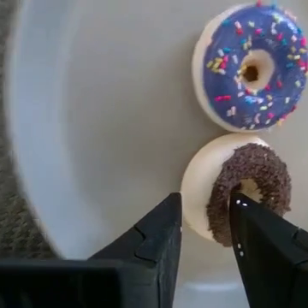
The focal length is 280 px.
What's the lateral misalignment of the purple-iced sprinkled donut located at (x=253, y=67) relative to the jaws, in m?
0.023 to the right
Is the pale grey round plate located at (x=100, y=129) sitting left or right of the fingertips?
left
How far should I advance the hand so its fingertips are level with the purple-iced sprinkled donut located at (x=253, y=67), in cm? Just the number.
2.3
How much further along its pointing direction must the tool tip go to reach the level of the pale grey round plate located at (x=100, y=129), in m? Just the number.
0.015
